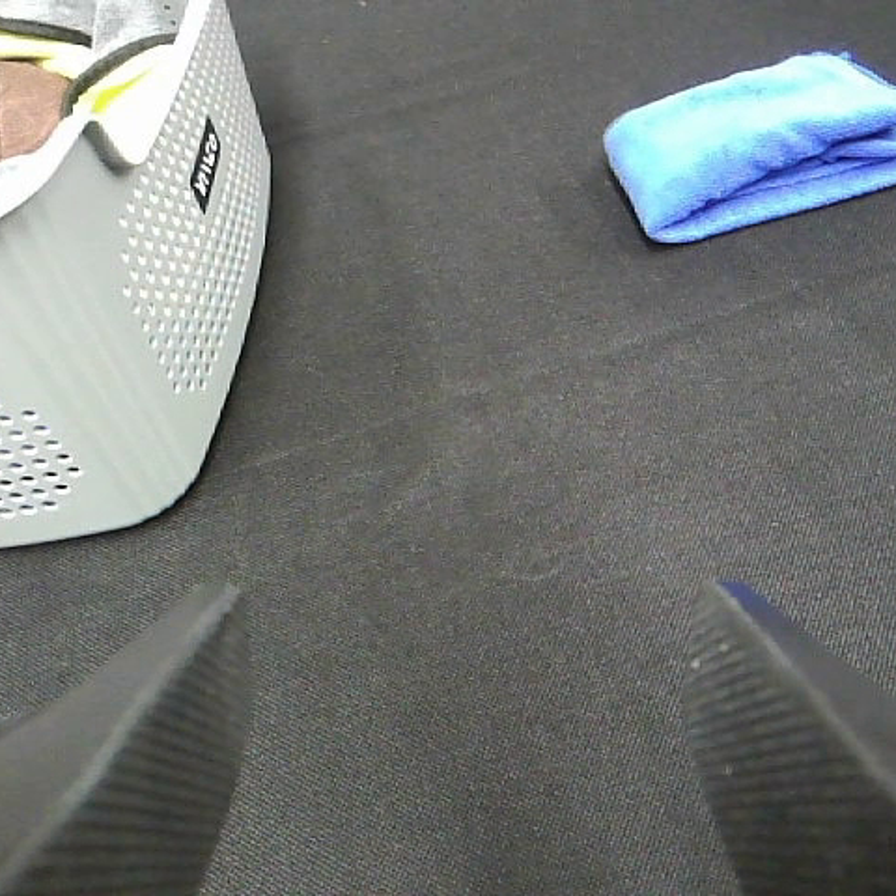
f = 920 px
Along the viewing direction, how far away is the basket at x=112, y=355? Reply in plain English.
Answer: The range from the camera to the basket at x=112, y=355 is 38.7 centimeters.
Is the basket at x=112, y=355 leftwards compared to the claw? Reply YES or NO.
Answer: YES
